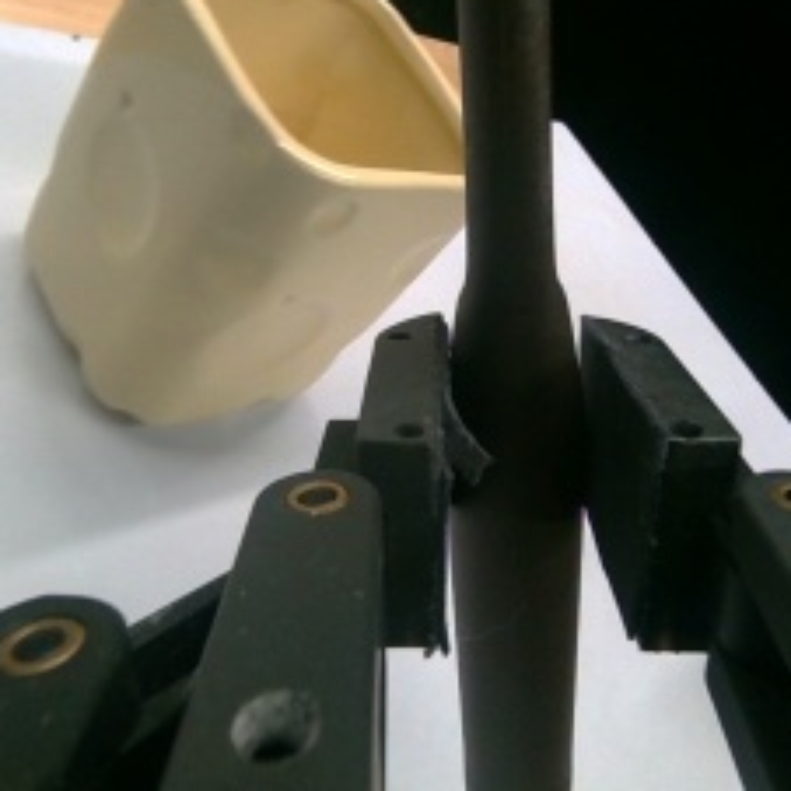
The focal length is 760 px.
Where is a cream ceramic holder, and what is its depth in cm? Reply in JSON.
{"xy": [250, 204], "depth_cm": 15.7}
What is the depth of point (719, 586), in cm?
8.0
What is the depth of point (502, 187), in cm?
9.2
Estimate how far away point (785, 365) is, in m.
1.160
